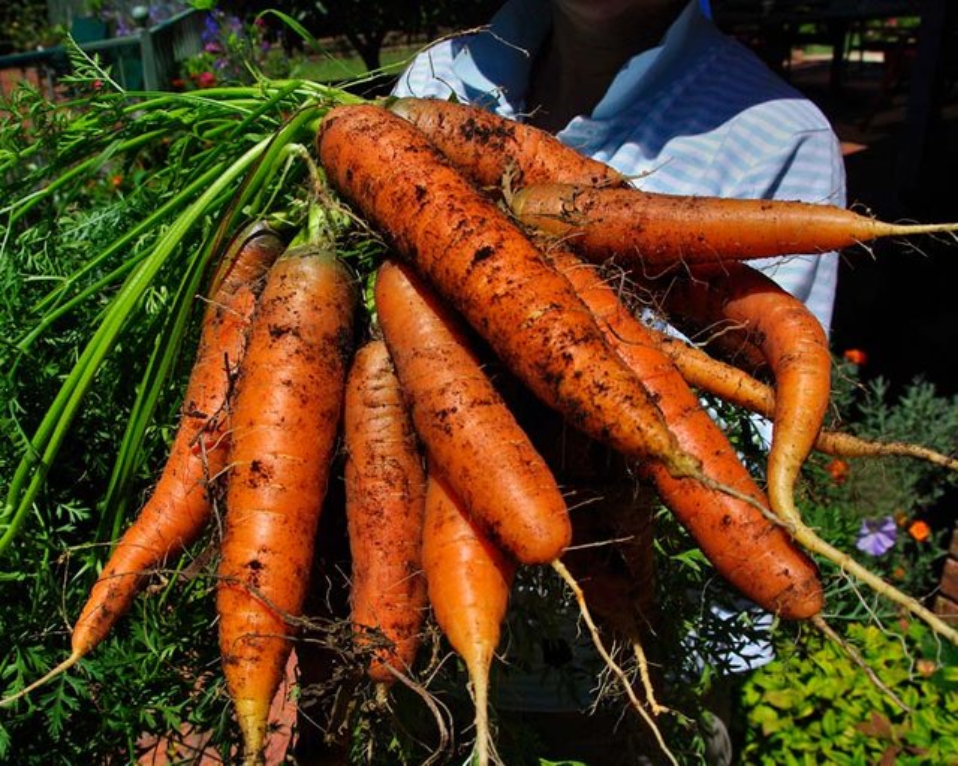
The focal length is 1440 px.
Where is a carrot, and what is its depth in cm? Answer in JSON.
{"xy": [491, 279], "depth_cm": 59.3}
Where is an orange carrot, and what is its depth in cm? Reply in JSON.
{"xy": [280, 473], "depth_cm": 60.9}
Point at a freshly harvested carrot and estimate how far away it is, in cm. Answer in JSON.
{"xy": [693, 225], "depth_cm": 62.2}
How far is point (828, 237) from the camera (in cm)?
62.2
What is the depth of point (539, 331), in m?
0.588
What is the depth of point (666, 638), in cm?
69.7
